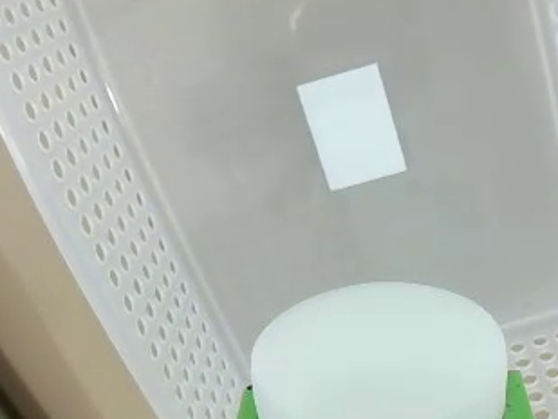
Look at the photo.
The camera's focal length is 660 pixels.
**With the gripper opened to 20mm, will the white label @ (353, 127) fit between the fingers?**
No

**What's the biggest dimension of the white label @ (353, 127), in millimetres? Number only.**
51

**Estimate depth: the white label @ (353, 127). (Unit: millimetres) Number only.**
280

